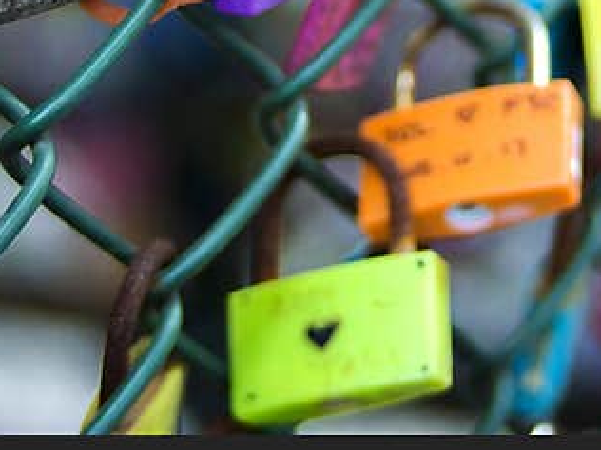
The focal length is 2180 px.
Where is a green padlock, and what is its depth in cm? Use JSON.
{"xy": [339, 318], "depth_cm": 44.0}
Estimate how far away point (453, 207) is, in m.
0.459
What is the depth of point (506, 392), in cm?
53.7
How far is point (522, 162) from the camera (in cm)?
45.3
